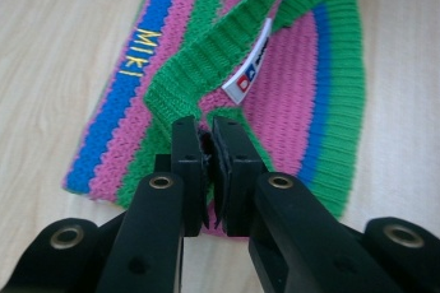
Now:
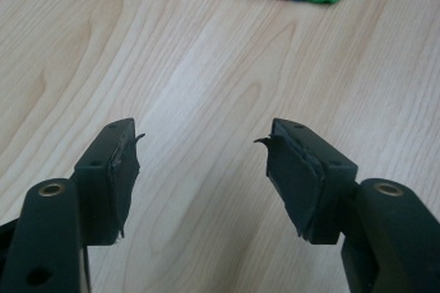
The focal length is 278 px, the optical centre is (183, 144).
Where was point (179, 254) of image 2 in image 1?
out of view
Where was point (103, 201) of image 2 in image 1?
on the gripper
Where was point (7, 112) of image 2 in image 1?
out of view
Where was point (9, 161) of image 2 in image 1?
out of view
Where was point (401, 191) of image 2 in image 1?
on the gripper
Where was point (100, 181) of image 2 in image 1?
on the gripper
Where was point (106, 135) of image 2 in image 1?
on the gripper
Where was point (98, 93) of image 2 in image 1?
out of view
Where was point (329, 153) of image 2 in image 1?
on the gripper
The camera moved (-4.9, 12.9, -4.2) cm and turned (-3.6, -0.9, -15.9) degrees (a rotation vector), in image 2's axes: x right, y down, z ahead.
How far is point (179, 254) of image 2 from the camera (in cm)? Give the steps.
Match in image 1: out of view, so can't triangulate
Depth ≈ 12.9 cm
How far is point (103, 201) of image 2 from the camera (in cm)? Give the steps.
Match in image 1: it moves with the camera, so can't triangulate
Depth ≈ 7.8 cm
